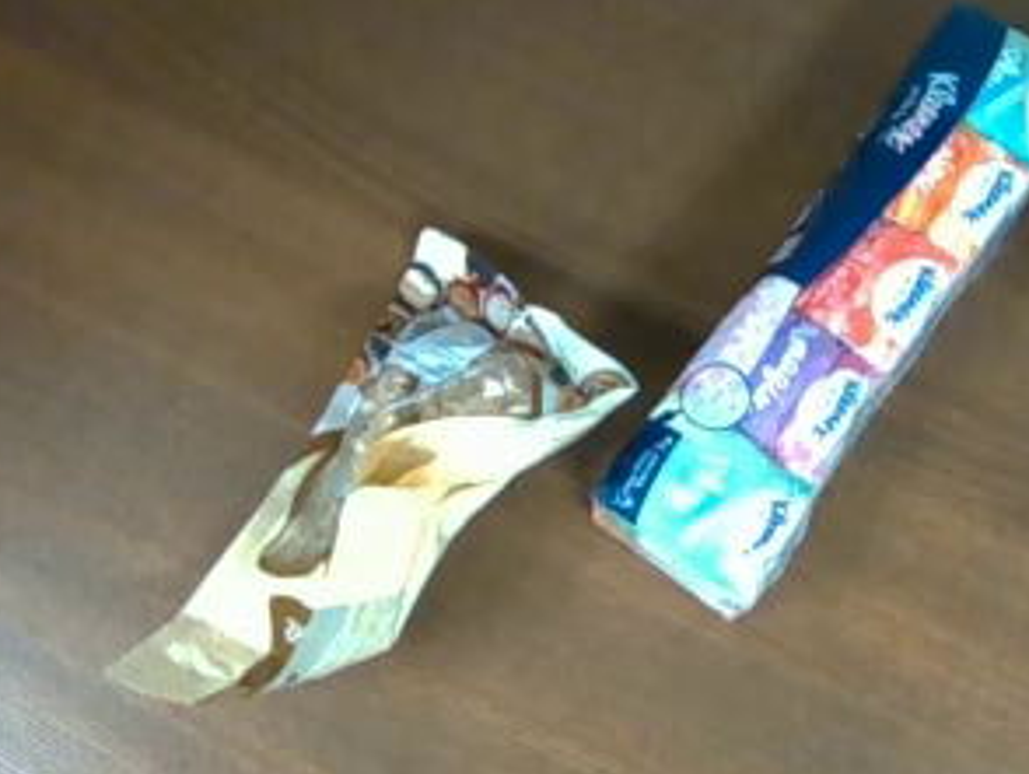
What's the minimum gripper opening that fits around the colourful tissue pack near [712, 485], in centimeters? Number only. 6.8
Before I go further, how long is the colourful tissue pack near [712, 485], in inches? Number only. 10.5
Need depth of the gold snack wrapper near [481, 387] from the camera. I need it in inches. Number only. 17.0
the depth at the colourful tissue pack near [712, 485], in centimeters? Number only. 41.9
